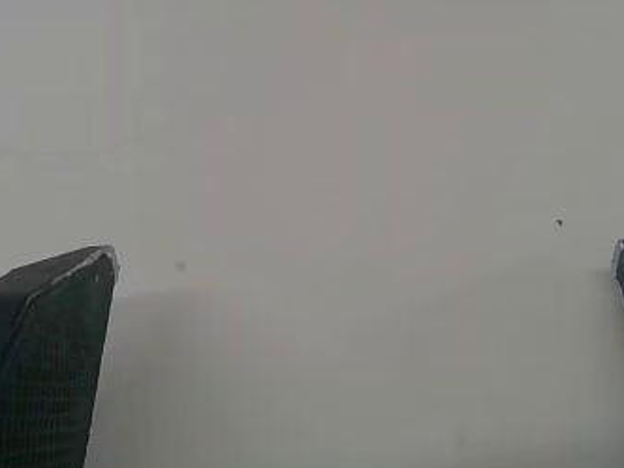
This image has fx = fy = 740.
Estimate depth: the surface at (273, 414).
(a) 10 centimeters
(b) 23 centimeters
(c) 15 centimeters
(a) 10 centimeters
Estimate depth: the surface at (359, 333).
(a) 11 centimeters
(b) 22 centimeters
(c) 5 centimeters
(a) 11 centimeters
Estimate depth: the surface at (89, 277).
(a) 4 centimeters
(b) 9 centimeters
(b) 9 centimeters
Estimate depth: the surface at (2, 350).
(a) 7 centimeters
(b) 3 centimeters
(c) 1 centimeter
(d) 2 centimeters
(a) 7 centimeters
Estimate depth: the surface at (354, 429).
(a) 10 centimeters
(b) 5 centimeters
(a) 10 centimeters
Estimate depth: the surface at (374, 279).
(a) 11 centimeters
(b) 16 centimeters
(a) 11 centimeters
